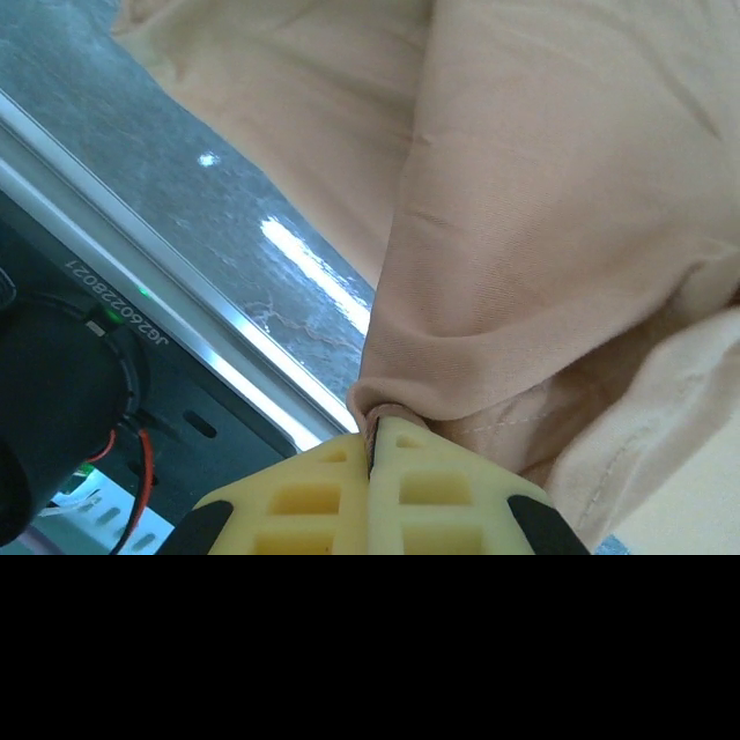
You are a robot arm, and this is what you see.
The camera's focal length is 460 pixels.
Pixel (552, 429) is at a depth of 0.150 metres.
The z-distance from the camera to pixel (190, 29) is 0.143 metres.
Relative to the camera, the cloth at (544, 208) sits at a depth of 0.145 metres.
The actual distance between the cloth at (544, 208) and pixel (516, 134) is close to 0.025 metres.
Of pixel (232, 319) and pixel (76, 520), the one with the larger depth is pixel (76, 520).
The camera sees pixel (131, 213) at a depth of 0.166 metres.
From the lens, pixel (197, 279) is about 0.174 metres away.
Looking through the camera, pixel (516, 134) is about 0.142 metres away.
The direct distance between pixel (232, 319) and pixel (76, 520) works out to 0.143 metres.
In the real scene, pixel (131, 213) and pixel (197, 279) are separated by 0.033 metres, point to point.
